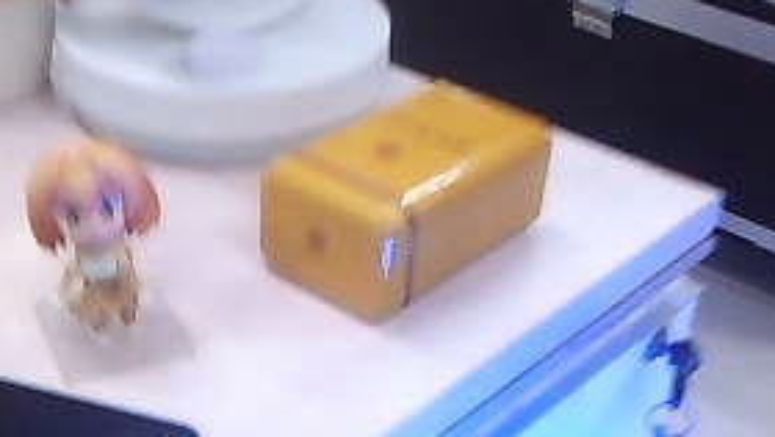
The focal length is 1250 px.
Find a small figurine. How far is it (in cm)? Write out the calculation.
Location: (87, 194)
Endpoints: (64, 148), (138, 303)
Span in the image = √((138 − 64)² + (303 − 148)²) = 172 px
Actual span ≈ 7.5 cm
Depth = focal length × actual span ÷ span in the image = 1250 × 7.5 ÷ 172 = 54.5 cm
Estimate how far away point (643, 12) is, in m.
1.848
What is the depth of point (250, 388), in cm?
55.9
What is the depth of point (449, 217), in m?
0.601
